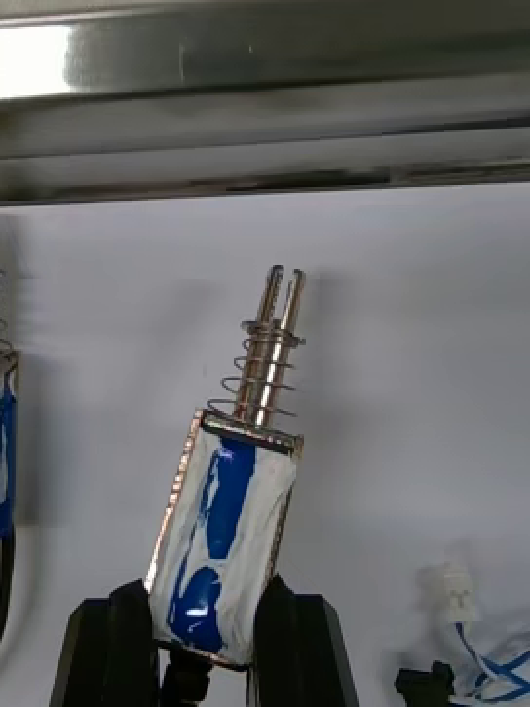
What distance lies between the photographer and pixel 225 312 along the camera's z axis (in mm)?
129

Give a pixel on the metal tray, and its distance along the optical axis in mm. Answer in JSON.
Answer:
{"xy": [228, 73], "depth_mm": 92}

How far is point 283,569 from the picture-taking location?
0.460 feet

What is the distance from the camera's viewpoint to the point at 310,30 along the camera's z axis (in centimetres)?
9.2

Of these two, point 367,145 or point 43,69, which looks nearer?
point 43,69

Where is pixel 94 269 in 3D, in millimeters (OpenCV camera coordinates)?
(-29, -14, 126)

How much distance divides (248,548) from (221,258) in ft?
0.157

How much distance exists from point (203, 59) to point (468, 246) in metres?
0.059

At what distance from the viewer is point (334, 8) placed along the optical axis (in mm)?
92

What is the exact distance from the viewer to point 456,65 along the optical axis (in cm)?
9.4

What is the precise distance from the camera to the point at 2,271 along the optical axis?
125 mm

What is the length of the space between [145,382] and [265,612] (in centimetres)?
4.5

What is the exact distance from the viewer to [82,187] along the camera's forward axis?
0.122 meters

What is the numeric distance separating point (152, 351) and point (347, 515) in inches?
1.75

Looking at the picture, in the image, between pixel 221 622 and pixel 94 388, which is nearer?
pixel 221 622

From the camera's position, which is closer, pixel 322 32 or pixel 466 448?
pixel 322 32

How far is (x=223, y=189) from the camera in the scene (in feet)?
0.408

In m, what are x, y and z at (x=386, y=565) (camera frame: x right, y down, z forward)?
(0.021, 0.037, 0.141)
